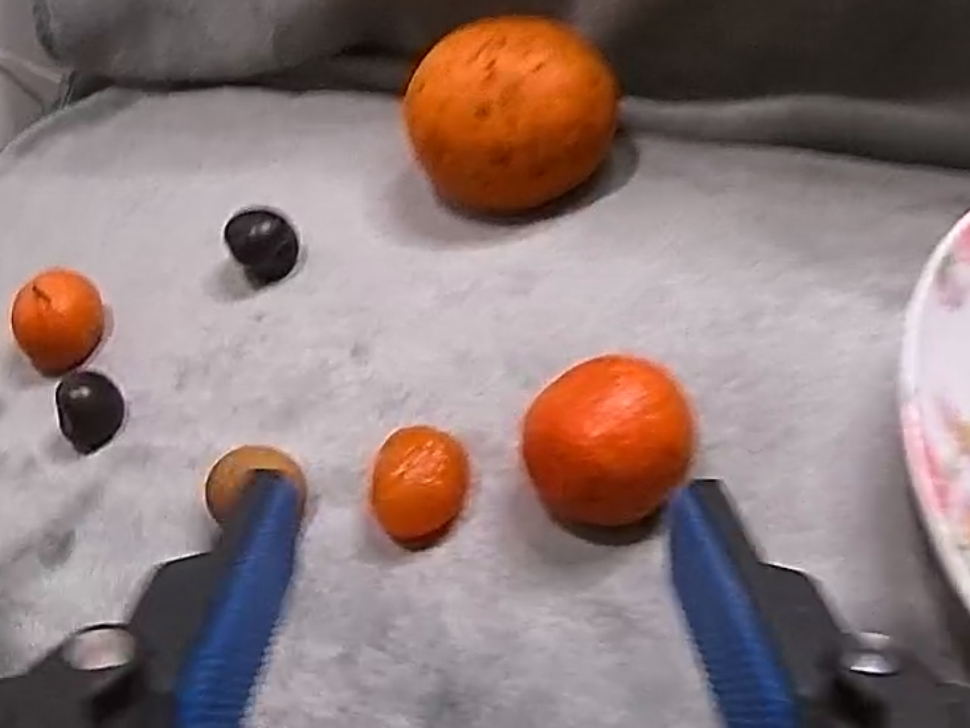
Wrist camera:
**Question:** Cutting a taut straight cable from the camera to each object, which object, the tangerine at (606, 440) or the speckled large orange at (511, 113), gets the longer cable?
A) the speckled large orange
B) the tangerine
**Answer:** A

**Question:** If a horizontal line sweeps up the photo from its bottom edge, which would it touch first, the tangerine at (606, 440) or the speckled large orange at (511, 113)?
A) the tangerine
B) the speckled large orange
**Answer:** A

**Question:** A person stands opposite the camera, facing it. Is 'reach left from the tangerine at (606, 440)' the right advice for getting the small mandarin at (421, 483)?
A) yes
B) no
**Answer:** B

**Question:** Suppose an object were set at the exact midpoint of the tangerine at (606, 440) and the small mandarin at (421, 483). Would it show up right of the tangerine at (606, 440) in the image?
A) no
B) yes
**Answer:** A

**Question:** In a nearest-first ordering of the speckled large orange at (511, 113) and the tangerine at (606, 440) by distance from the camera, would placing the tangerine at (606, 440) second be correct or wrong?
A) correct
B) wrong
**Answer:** B

